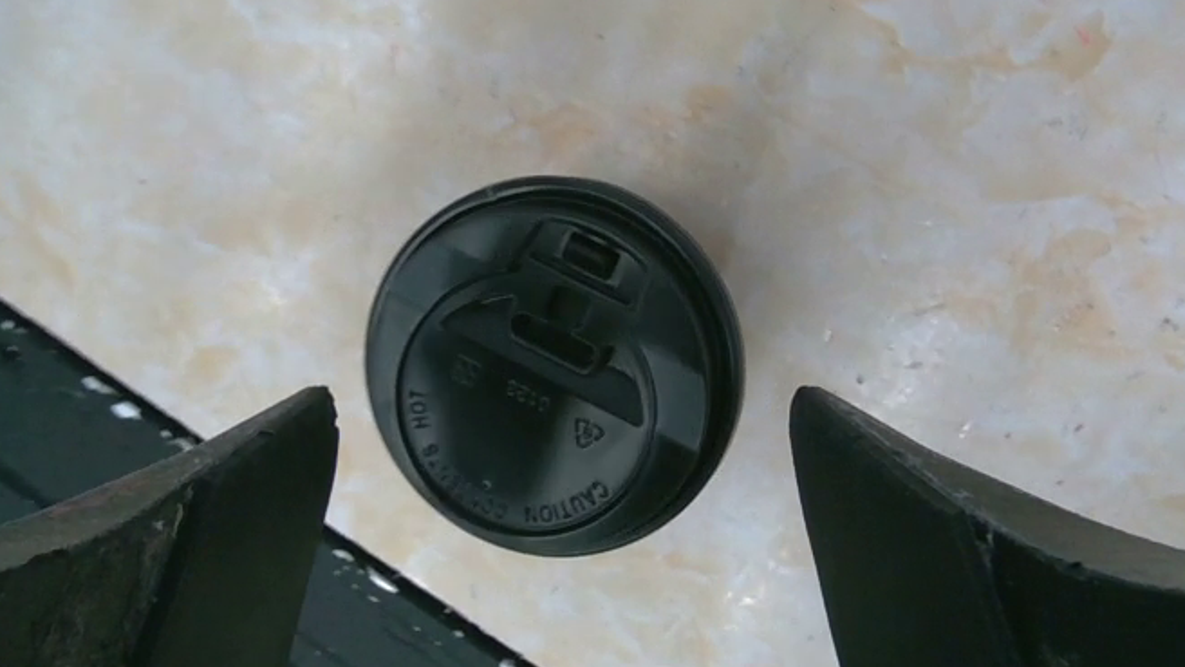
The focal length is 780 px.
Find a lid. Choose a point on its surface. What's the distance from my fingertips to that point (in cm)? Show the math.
Where the fingertips would meet: pixel (563, 401), depth: about 14.9 cm
Lid: pixel (553, 346), depth: about 17.0 cm
Forward = object depth - fingertip depth = 17.0 - 14.9 = 2.1 cm
Right of the fingertips: about -0.3 cm
Down from the fingertips: about -0.9 cm
Distance = sqrt(forward^2 + right^2 + down^2) = sqrt(2.1^2 + (-0.3)^2 + (-0.9)^2) = 2.3 cm
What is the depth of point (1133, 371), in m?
0.243
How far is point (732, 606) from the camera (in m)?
0.278
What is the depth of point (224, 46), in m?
0.289
